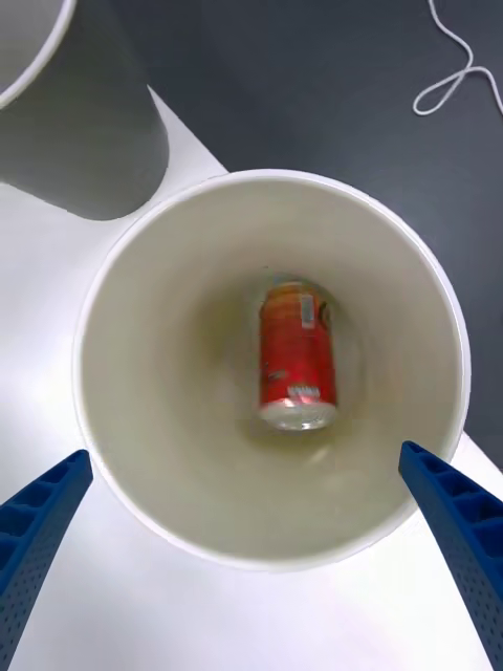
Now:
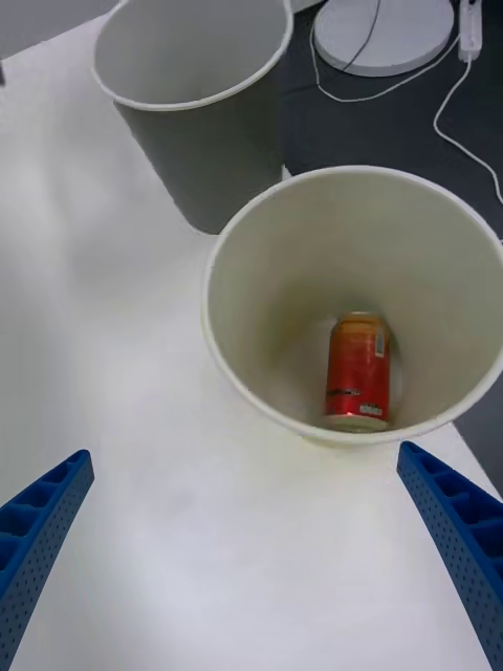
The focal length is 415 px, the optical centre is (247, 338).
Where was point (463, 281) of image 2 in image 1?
[398, 288]
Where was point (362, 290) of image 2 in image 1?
[288, 274]
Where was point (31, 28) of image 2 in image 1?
out of view
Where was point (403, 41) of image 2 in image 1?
out of view
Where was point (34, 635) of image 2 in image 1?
out of view
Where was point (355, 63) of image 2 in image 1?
out of view
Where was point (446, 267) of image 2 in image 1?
[375, 268]
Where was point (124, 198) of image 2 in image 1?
out of view
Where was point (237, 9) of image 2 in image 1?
out of view
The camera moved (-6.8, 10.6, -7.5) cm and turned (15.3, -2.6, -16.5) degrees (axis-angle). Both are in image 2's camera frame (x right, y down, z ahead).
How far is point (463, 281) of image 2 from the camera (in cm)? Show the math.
Same point in image 1: (398, 288)
Lens distortion: small
Corrected for the turn = (398, 288) rotated by (-15.3, 2.6, 16.5) degrees = (415, 448)
Disparity in y = 448 - 281 = 167 px
Pixels from centre = 448 - 338 = 110 px
Depth = (focal length * move down - pixels from centre * move ahead) / disparity = (415 * 10.6 - 110 * (-7.5)) / 167 = (4399 - (-825)) / 167 = 5224 / 167 = 31.3 cm
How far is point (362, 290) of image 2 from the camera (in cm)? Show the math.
Same point in image 1: (288, 274)
Lens distortion: small
Corrected for the turn = (288, 274) rotated by (-15.3, 2.6, 16.5) degrees = (308, 401)
Disparity in y = 401 - 290 = 111 px
Pixels from centre = 401 - 338 = 63 px
Depth = (focal length * move down - pixels from centre * move ahead) / disparity = (415 * 10.6 - 63 * (-7.5)) / 111 = (4399 - (-472.5)) / 111 = 4871.5 / 111 = 43.9 cm
